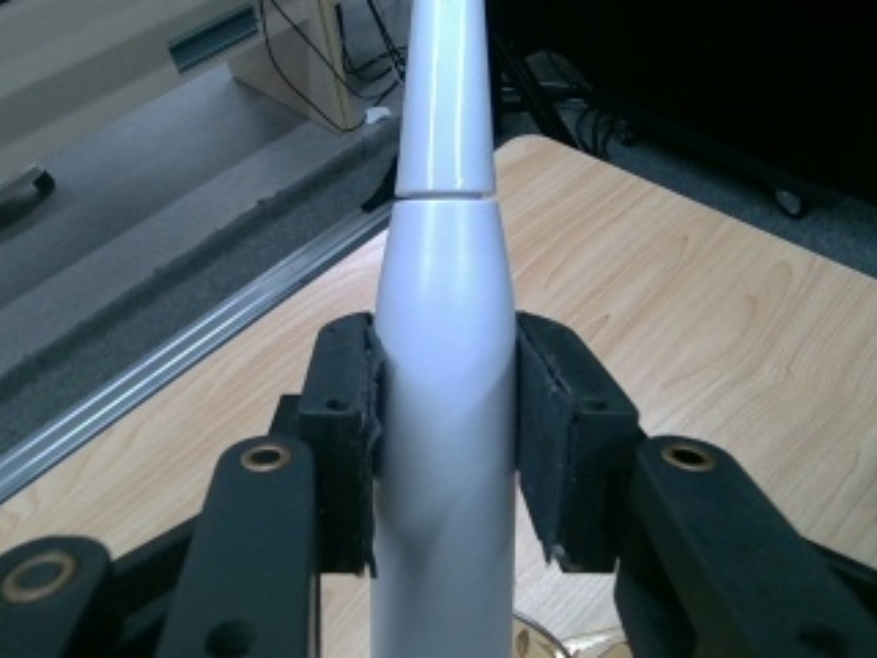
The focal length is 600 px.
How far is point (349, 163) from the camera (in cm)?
152.4
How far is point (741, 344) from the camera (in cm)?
36.7
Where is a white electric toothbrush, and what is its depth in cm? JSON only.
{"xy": [442, 588], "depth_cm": 9.2}
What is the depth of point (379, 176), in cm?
148.0
